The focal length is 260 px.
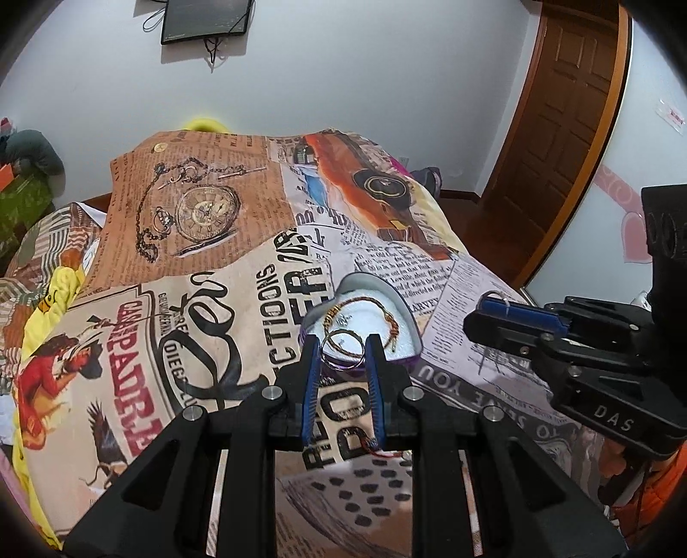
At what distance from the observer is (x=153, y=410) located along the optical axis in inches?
6.16

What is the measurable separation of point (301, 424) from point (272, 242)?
34.1 cm

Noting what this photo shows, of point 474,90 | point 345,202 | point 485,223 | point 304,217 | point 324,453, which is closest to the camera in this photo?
point 324,453

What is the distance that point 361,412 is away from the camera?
0.191m

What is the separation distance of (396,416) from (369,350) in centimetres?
4.1

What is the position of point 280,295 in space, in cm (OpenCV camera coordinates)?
(-6.1, 1.8, 25.0)

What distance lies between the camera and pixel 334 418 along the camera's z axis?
0.181 meters

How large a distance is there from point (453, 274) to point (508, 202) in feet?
6.269

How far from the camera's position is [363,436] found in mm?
175

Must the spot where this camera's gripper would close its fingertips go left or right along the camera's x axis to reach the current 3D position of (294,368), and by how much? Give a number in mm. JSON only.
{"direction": "left", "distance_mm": 19}

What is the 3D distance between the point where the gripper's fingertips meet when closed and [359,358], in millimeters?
83

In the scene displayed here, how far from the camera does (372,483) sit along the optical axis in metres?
0.142

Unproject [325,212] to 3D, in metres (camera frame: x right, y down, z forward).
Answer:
(-0.033, -0.113, 0.456)

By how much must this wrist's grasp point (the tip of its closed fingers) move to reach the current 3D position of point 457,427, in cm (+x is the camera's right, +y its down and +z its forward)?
(3.4, 1.1, -6.6)

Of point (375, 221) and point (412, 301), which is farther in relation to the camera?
point (375, 221)

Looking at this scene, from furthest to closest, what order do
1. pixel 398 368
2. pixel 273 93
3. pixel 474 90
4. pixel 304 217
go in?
pixel 474 90 → pixel 273 93 → pixel 304 217 → pixel 398 368

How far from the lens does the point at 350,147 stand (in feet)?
2.236

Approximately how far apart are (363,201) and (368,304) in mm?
414

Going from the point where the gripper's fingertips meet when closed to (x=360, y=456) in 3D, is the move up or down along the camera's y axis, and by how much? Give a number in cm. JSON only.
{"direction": "down", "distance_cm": 9.7}

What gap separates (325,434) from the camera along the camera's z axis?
0.546 feet

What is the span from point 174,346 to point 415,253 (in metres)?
0.311

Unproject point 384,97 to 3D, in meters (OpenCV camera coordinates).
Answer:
(0.232, -1.020, 1.241)

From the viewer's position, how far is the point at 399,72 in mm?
1139

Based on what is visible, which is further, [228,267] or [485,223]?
[485,223]

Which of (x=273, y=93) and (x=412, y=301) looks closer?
(x=412, y=301)

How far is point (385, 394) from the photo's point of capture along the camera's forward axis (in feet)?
0.266

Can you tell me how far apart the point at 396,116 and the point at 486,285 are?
1.425m
